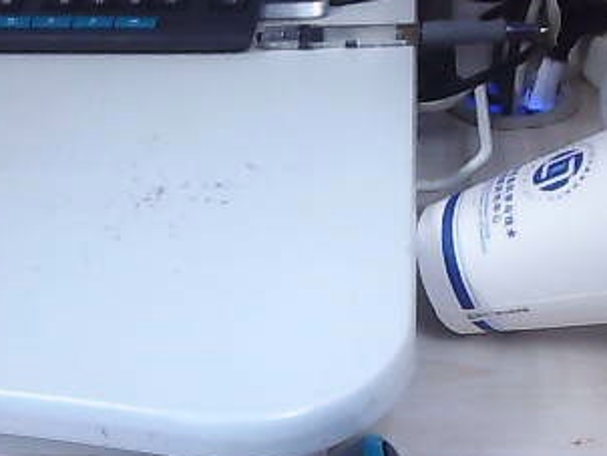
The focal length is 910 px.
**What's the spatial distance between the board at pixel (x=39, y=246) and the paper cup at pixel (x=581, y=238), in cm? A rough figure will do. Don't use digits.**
Nineteen centimetres

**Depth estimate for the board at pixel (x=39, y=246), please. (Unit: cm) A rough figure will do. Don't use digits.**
Thirty-three centimetres

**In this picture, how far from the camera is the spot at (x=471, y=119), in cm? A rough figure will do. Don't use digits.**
Forty-nine centimetres

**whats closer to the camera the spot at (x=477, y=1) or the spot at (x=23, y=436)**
The spot at (x=23, y=436)

